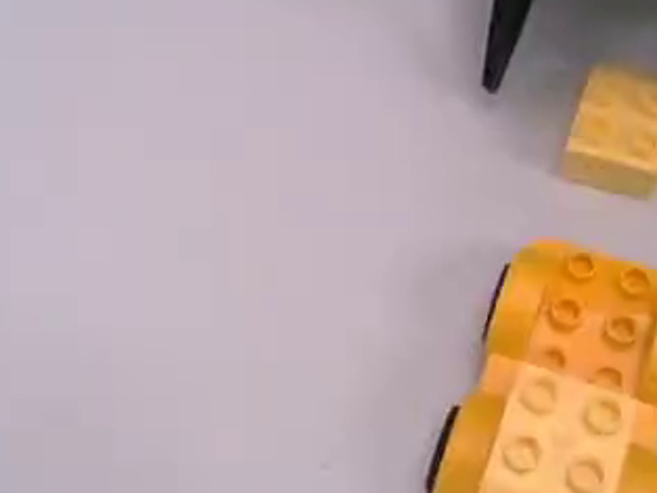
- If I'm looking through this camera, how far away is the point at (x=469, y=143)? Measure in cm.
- around 29.3 centimeters
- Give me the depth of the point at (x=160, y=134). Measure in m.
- around 0.313 meters
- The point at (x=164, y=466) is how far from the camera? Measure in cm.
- around 25.5 centimeters
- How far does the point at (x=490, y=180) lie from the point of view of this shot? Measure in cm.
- around 28.5 centimeters
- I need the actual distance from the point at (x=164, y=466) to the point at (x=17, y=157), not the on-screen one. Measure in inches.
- around 5.4 inches
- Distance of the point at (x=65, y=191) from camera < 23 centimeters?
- no
